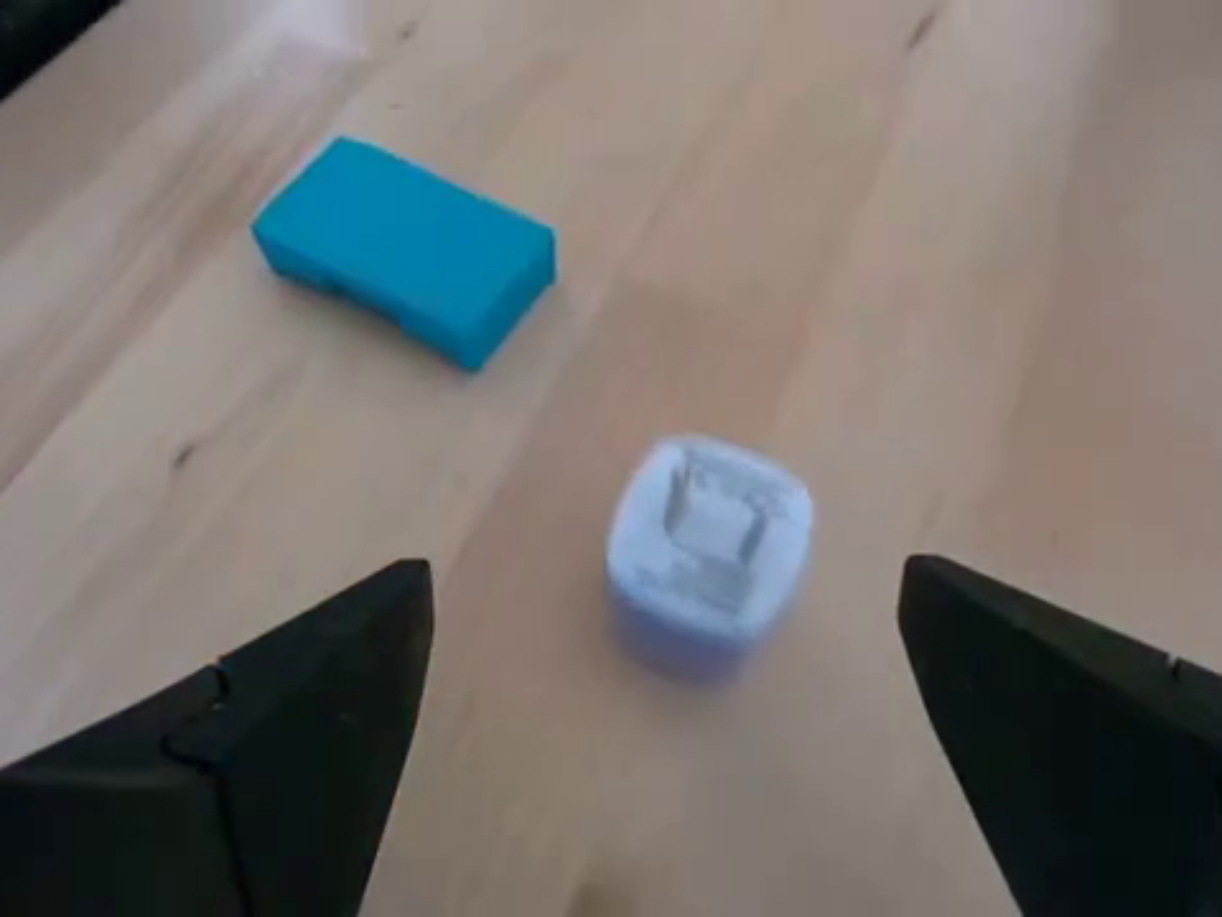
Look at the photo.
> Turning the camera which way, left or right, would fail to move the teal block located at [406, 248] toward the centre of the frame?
Right.
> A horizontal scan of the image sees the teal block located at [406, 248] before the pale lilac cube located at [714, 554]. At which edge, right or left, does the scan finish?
Right.
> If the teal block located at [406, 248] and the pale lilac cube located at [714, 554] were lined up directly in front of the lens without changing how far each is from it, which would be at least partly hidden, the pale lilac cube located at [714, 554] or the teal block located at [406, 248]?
The teal block.
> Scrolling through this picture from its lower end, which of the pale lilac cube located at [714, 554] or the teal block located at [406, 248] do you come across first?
The pale lilac cube.
